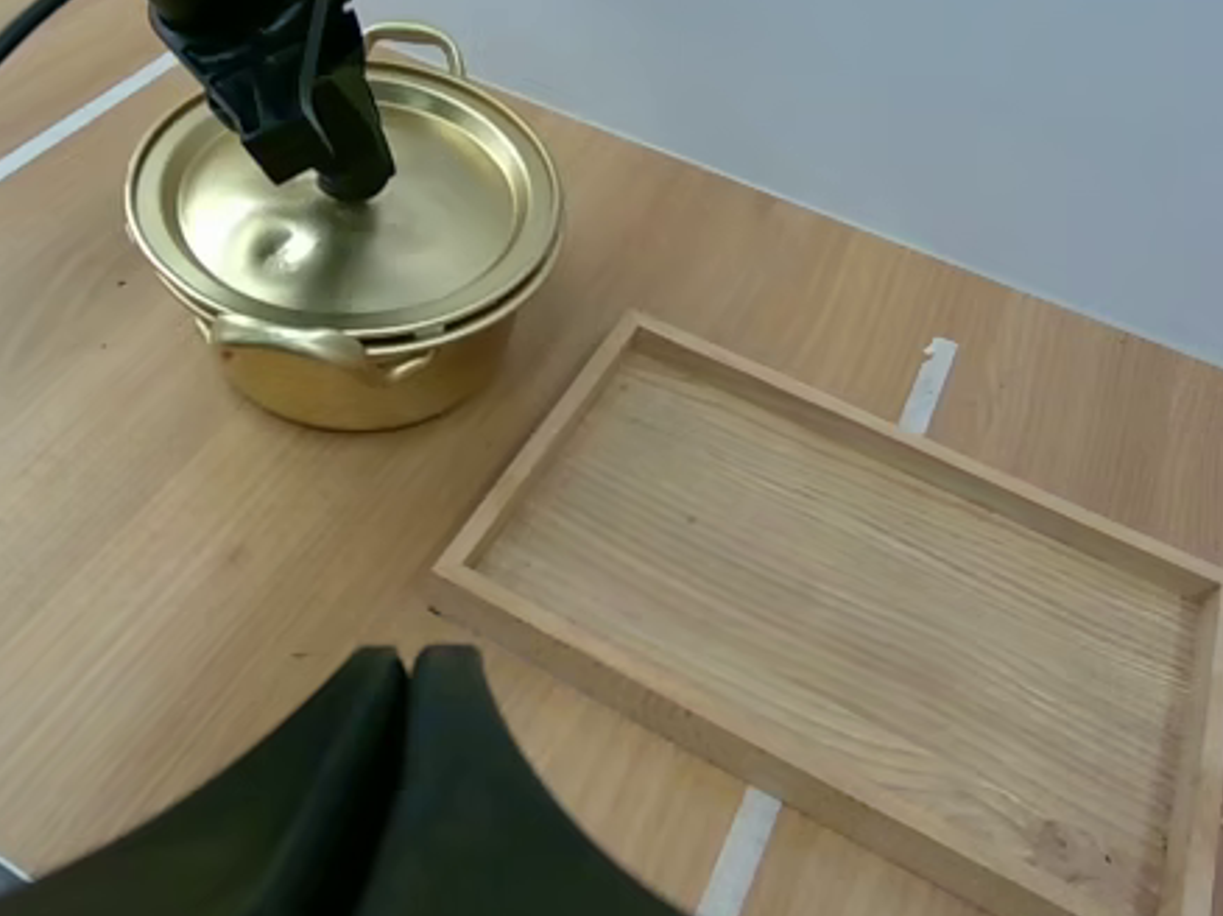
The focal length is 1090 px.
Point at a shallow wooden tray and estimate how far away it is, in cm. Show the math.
Pixel: (1202, 643)
Endpoints: (535, 434), (1222, 803)
Size in pixels = sqrt((1222 - 535)**2 + (803 - 434)**2) = 780 px
Actual size ~ 25.9 cm
Distance from the camera = focal length * actual size / size in pixels = 1090 * 25.9 / 780 = 36.2 cm
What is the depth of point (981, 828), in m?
0.344
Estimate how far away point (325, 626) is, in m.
0.383
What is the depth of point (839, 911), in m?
0.332
